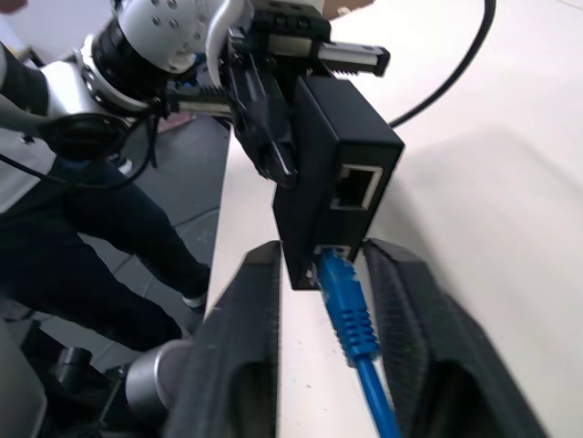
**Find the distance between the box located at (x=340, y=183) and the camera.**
9.7 cm

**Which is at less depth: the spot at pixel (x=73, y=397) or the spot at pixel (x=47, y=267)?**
the spot at pixel (x=73, y=397)

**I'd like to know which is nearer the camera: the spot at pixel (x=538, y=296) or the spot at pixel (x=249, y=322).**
the spot at pixel (x=249, y=322)

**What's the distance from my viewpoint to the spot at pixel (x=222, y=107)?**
17.7 cm

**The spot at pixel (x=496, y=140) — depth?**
27.3 cm

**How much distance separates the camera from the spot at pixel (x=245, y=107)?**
12.3 cm

